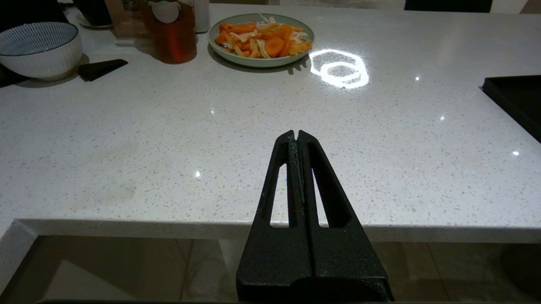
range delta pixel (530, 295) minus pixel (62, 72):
60.6 cm
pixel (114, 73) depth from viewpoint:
47.2 cm
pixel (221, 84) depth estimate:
45.6 cm
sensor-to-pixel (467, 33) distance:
62.9 cm
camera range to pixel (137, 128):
38.0 cm
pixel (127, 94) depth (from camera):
43.2 cm
